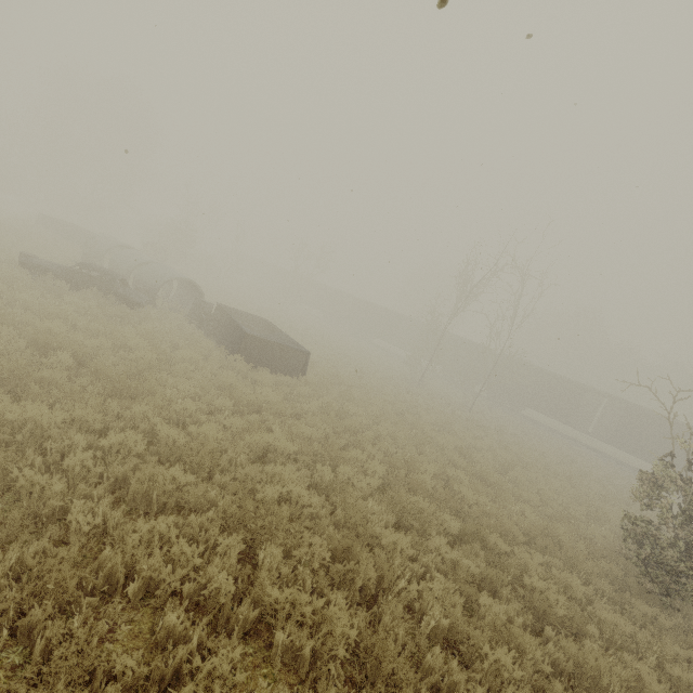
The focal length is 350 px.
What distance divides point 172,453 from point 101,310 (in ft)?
27.1

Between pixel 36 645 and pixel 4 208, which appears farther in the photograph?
pixel 4 208

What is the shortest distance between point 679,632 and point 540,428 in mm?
26592

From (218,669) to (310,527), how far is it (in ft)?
9.27

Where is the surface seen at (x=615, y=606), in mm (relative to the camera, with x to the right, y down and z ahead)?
(5676, 5493, 7309)

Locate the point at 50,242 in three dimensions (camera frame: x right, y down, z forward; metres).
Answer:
(-18.02, -6.36, 21.08)

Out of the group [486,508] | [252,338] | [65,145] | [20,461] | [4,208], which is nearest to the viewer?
[20,461]

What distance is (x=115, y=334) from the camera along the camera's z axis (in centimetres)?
971

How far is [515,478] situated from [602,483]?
8845mm

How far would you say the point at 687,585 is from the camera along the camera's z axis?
7.41 meters

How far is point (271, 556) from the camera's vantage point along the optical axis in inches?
190

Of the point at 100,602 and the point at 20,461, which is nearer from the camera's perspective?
the point at 100,602

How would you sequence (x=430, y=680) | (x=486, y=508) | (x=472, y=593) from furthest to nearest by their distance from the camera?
1. (x=486, y=508)
2. (x=472, y=593)
3. (x=430, y=680)

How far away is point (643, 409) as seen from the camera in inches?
1065

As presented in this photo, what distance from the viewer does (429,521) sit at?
7215 mm

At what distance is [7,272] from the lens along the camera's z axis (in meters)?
11.2

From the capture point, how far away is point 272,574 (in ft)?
14.5

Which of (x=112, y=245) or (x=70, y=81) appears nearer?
(x=112, y=245)
